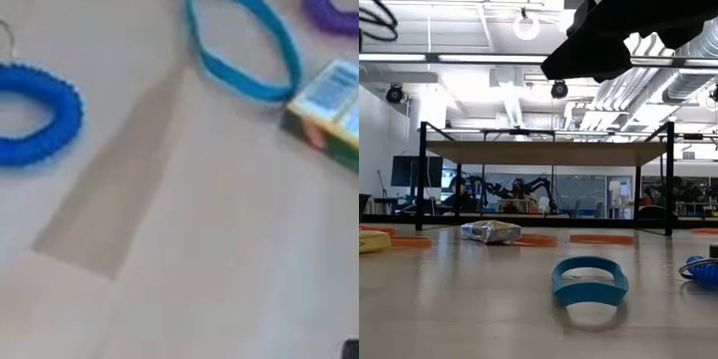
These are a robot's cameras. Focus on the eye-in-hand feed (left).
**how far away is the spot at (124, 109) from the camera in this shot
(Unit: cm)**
That's 29.8 cm.

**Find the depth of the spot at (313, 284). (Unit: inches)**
Roughly 10.2 in.

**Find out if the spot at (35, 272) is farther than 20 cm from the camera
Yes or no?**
yes

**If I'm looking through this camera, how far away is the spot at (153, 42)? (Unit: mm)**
Its depth is about 321 mm.

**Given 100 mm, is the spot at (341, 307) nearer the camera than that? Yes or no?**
no

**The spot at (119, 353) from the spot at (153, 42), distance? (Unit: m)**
0.141 m or so.

